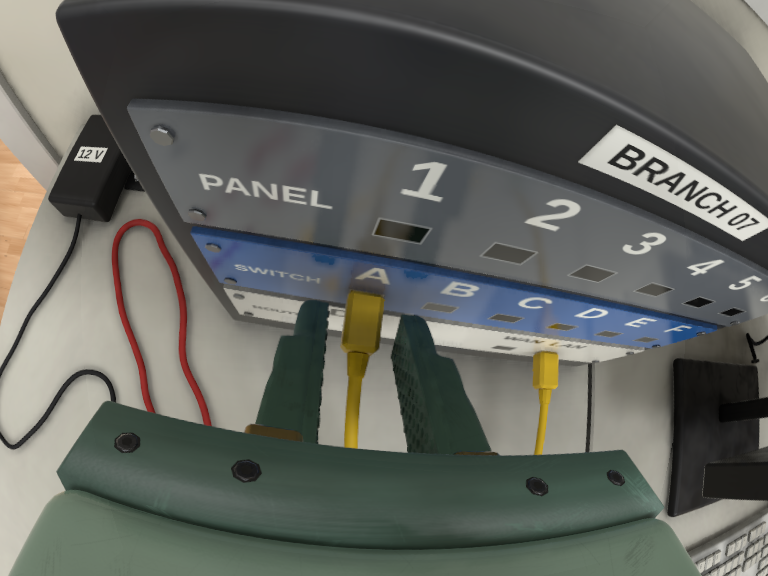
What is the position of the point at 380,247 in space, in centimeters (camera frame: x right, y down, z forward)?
(-0.1, -1.2, 11.3)

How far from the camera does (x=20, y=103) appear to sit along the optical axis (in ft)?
0.754

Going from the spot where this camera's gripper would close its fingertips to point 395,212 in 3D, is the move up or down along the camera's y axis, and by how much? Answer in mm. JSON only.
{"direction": "up", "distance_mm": 35}

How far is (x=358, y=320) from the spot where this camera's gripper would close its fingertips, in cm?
0.6

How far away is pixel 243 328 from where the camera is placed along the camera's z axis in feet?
0.837

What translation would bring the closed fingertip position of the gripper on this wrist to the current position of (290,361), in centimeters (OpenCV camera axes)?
(-1.7, 0.4, -4.8)

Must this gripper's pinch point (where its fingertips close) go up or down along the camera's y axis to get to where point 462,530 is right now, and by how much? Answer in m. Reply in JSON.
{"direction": "down", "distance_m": 0.020}

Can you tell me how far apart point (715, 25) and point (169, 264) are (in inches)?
15.10

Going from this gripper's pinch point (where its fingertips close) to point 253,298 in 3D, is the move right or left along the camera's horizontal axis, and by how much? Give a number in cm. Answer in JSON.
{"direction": "left", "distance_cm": 5.5}

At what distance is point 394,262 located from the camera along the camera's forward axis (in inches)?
4.99

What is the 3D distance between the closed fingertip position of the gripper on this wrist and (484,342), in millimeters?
98

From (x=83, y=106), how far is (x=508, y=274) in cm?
38.4

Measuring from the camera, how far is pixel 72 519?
0.108 feet

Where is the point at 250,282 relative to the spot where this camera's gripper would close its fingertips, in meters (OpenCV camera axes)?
(-0.048, -0.019, 0.007)

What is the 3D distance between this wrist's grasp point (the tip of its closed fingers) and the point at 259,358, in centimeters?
12.9

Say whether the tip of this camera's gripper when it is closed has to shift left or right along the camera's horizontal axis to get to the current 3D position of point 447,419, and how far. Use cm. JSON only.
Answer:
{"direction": "right", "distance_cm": 2.5}

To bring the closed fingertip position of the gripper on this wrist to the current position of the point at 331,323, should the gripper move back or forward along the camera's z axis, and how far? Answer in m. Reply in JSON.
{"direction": "forward", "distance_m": 0.061}

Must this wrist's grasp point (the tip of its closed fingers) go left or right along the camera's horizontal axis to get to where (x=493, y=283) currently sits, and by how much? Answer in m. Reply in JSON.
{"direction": "right", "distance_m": 0.048}

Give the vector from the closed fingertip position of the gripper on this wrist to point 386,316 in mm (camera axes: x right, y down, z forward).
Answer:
(10, -3, 34)

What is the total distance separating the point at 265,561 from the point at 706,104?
0.130 meters
